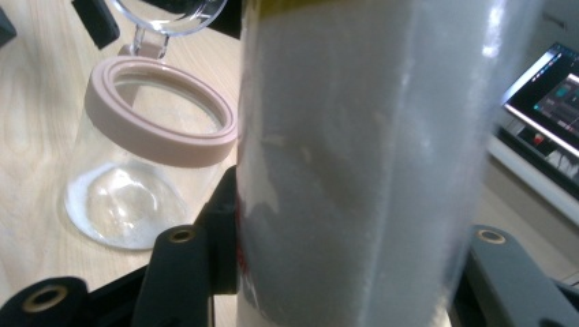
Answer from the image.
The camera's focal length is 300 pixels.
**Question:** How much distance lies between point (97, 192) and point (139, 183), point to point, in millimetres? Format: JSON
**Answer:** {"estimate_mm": 34}

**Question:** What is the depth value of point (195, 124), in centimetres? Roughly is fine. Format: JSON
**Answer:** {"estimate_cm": 18}

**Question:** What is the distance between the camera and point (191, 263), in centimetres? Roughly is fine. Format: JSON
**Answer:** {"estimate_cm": 6}

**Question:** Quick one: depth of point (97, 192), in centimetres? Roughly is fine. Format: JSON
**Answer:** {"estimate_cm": 17}

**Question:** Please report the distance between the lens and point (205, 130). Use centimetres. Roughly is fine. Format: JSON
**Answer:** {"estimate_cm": 18}

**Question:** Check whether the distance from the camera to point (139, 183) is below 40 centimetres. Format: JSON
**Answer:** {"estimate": true}

